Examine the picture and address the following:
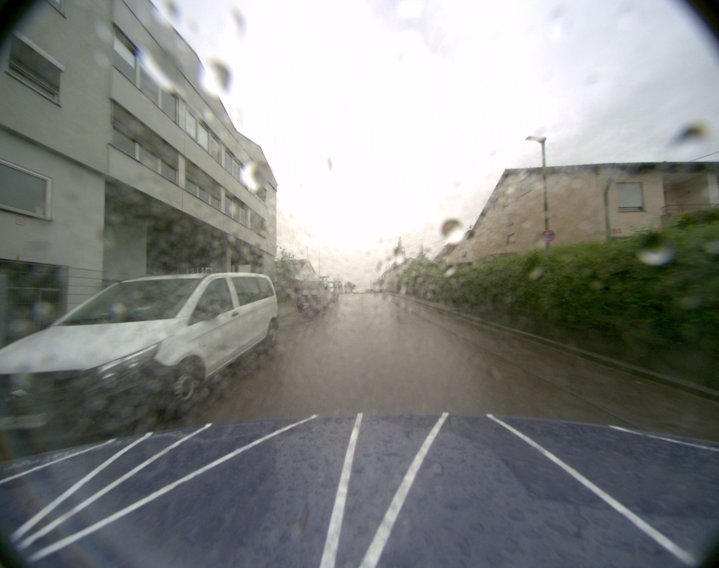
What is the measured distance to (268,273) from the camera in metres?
27.8

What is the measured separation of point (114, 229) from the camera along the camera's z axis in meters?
14.0

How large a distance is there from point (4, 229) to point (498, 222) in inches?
937

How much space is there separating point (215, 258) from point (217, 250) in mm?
5384

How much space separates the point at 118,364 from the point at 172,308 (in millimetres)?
1991

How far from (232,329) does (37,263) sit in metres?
9.26

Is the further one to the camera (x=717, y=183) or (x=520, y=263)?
(x=717, y=183)

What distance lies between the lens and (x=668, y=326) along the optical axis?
495cm

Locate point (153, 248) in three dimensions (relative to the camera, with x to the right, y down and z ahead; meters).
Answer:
(-19.23, -3.59, 23.38)

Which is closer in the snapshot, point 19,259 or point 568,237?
point 19,259

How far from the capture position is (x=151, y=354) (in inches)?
113

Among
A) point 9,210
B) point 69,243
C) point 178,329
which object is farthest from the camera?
point 69,243

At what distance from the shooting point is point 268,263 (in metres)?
27.7

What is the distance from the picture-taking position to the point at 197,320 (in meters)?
3.60

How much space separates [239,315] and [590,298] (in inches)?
332

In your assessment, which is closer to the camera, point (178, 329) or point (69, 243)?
point (178, 329)

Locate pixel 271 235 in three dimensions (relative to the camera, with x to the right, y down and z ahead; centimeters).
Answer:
(-1002, -572, 2819)

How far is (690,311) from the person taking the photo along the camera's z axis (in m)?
4.47

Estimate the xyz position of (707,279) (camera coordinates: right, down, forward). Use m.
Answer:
(6.76, -0.15, 4.92)

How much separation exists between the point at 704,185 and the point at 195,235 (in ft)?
95.2

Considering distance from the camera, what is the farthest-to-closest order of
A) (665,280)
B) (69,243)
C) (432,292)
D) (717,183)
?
1. (432,292)
2. (717,183)
3. (69,243)
4. (665,280)

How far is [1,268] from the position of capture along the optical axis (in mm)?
8323

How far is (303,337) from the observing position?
8.23m
